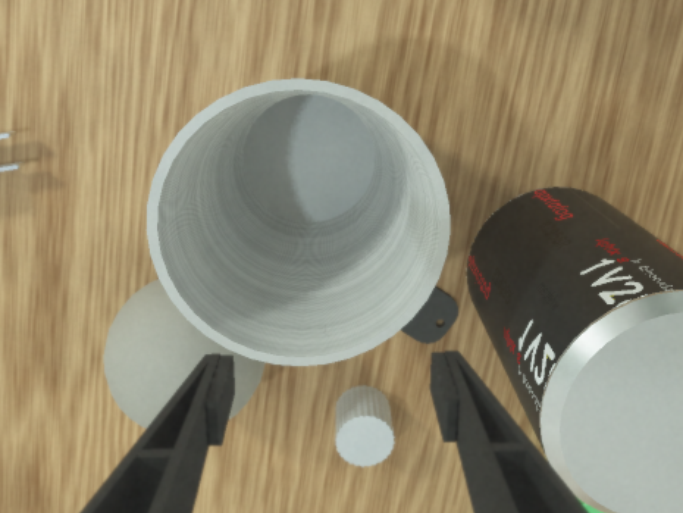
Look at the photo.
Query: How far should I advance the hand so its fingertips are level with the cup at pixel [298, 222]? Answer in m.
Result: 0.152 meters
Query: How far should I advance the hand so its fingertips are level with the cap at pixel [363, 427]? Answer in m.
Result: 0.134 meters
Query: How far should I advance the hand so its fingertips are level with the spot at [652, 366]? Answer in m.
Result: 0.047 meters
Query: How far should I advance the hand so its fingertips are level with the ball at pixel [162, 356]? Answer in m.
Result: 0.098 meters
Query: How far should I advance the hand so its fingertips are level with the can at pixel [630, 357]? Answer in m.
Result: 0.047 meters
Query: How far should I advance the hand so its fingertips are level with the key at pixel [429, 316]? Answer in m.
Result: 0.154 meters
